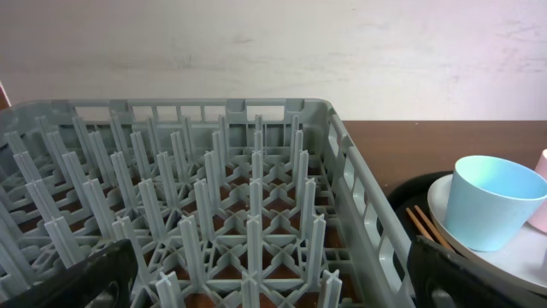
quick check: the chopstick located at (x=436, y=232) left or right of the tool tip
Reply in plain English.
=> Right, I think.
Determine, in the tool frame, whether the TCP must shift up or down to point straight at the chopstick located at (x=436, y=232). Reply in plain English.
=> To aim directly at the chopstick located at (x=436, y=232), the end effector must shift, in its own frame, down.
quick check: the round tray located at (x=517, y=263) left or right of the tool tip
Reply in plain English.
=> Right, I think.
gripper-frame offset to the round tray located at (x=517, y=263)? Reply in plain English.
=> It's 0.255 meters right, 0.157 meters down and 0.138 meters forward in the gripper's frame.
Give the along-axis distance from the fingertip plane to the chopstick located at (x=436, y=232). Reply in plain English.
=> 0.178 meters ahead.
